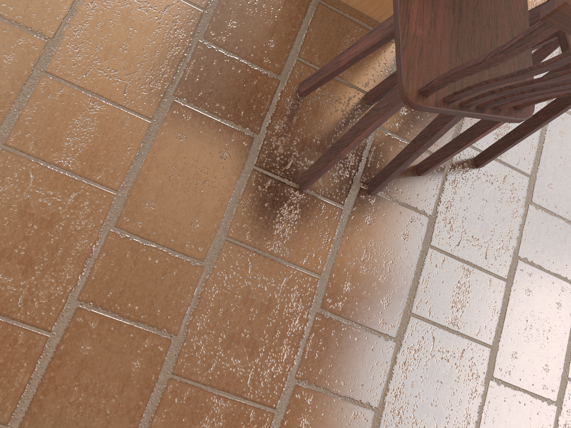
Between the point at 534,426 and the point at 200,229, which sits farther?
the point at 534,426

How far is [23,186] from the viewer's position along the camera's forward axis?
167 centimetres

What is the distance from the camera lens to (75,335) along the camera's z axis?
164cm

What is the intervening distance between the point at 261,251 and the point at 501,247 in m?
1.10

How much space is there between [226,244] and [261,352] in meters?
0.42

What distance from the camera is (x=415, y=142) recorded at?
1660 mm

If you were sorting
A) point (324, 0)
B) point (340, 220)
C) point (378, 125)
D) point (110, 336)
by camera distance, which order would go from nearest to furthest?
1. point (378, 125)
2. point (110, 336)
3. point (340, 220)
4. point (324, 0)

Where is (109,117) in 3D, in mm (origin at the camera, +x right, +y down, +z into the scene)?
(-641, -349, 1796)

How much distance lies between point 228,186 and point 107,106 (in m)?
0.53

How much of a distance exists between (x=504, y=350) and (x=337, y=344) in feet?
2.52

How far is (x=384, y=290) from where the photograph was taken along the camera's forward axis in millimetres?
1998

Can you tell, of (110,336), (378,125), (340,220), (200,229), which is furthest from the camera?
(340,220)

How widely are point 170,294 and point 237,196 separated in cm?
44

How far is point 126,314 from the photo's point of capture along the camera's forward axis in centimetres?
170

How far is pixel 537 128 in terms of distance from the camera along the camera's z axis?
6.11ft

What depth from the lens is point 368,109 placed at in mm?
2123

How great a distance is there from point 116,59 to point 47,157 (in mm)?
447

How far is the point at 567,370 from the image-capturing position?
2.19 metres

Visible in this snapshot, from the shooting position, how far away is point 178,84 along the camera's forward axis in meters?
1.89

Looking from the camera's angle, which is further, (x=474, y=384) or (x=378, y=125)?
(x=474, y=384)

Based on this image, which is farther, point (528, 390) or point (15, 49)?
point (528, 390)

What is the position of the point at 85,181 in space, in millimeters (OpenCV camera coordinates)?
(-701, -112, 1734)

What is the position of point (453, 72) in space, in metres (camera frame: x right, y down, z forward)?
(0.35, -0.29, 1.02)
